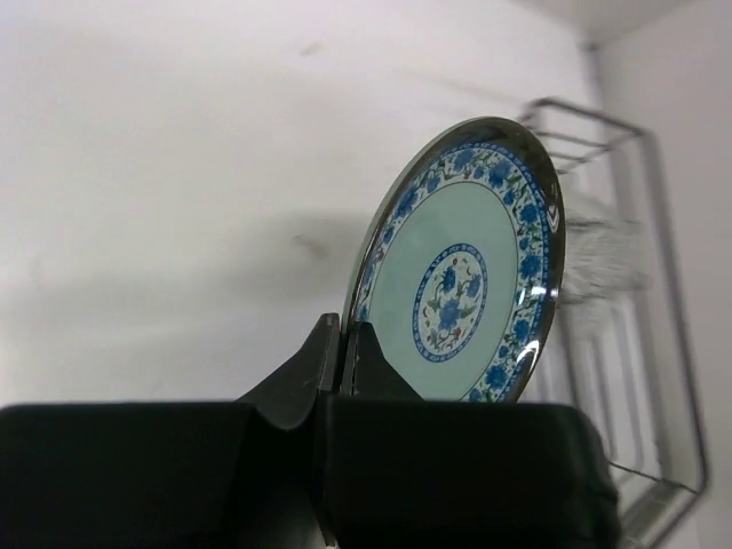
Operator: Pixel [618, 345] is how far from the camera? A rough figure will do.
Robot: 0.63m
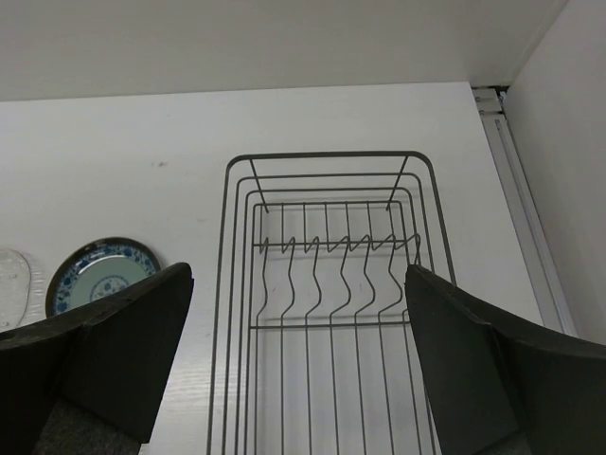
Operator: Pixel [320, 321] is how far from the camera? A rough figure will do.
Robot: 0.48m
